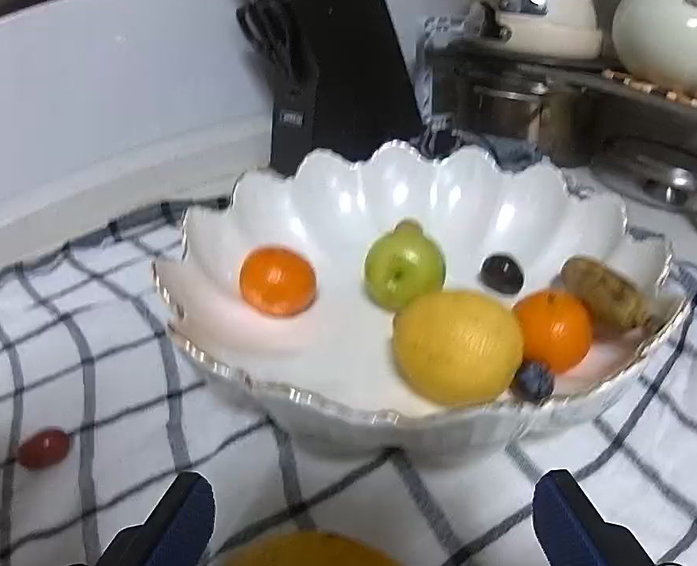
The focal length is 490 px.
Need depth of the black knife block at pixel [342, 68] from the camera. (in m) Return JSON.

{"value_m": 0.458}

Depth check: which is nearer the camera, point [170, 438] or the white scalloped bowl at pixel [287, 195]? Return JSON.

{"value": "point [170, 438]"}

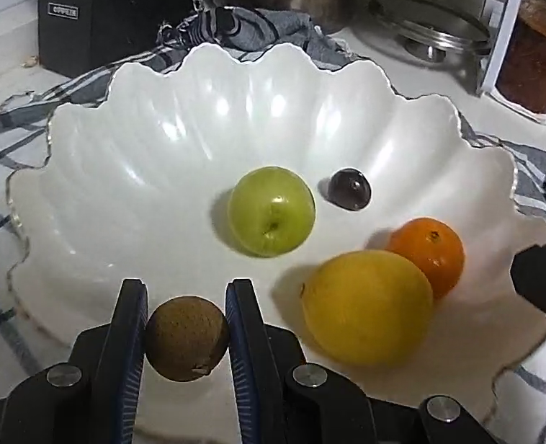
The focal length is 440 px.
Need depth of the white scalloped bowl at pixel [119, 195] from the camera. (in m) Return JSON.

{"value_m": 0.256}

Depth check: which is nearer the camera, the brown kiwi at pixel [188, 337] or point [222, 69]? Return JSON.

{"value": "brown kiwi at pixel [188, 337]"}

